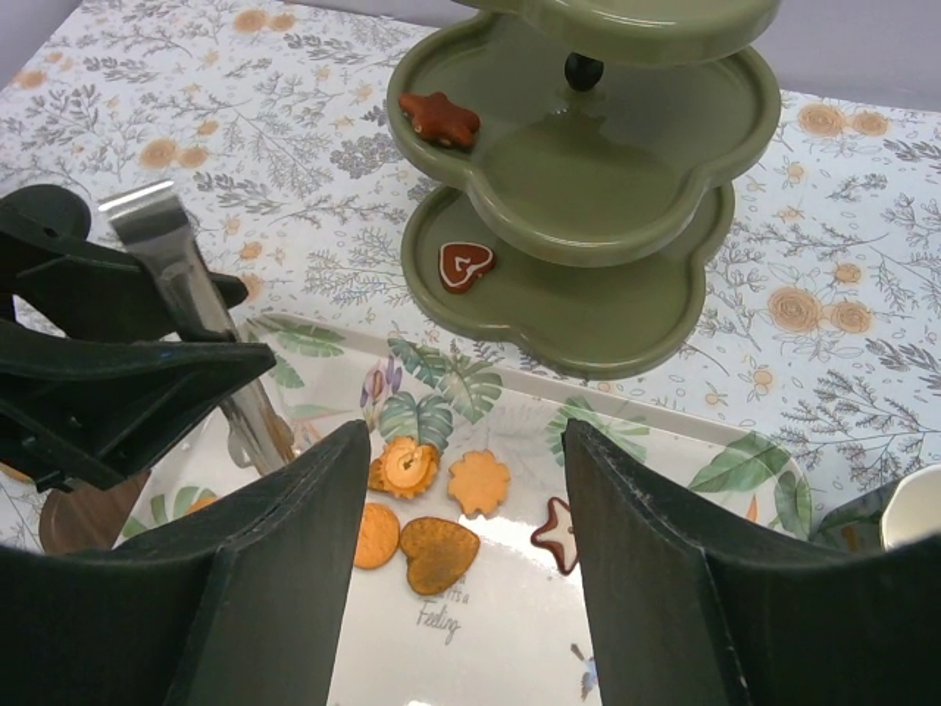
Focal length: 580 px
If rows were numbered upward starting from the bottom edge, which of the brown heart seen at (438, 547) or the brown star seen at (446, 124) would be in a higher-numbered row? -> the brown star
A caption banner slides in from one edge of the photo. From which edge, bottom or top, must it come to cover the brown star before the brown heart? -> top
